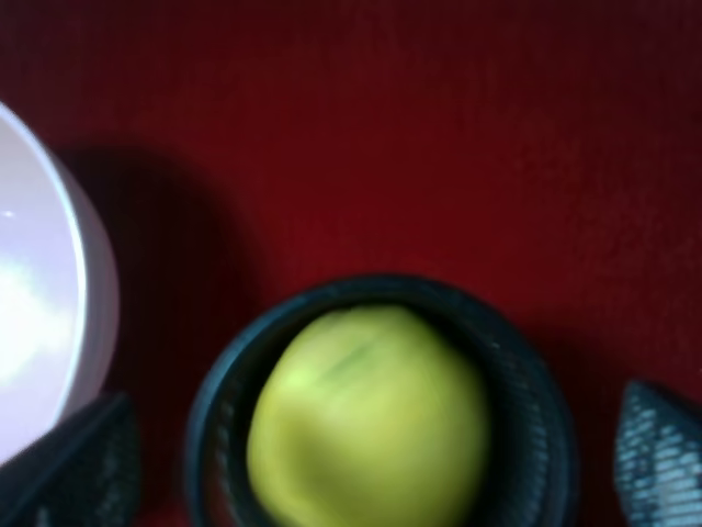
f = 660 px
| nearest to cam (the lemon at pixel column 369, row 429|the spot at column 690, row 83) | lemon at pixel column 369, row 429 |
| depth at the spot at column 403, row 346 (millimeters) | 154 |
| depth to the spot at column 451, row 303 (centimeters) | 15 |
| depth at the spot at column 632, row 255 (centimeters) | 23 |
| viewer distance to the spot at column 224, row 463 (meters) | 0.15 |
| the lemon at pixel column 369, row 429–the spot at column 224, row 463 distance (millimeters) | 35 |
